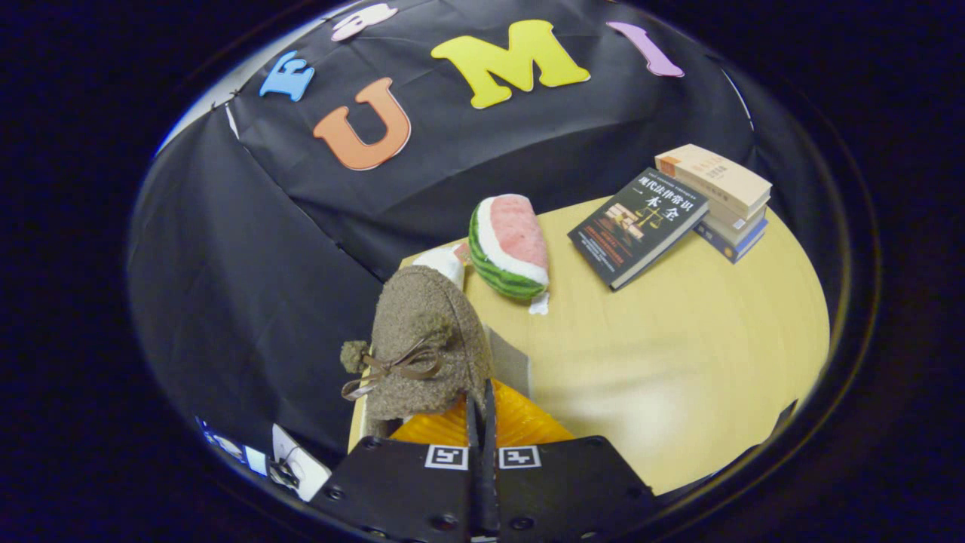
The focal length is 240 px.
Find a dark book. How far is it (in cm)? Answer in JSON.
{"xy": [644, 219], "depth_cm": 38.7}
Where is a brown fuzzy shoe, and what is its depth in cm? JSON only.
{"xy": [417, 359], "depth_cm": 12.7}
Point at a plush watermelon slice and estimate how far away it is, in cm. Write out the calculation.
Pixel: (507, 243)
Edges: (471, 255), (544, 241)
Span in the image = sqrt((544 - 471)**2 + (255 - 241)**2) = 74 px
Physical span ~ 14.7 cm
Depth = focal length * physical span / span in the image = 240 * 14.7 / 74 = 47.7 cm
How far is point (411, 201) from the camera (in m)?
0.74
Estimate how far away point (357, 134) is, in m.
0.54
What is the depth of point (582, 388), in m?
0.32
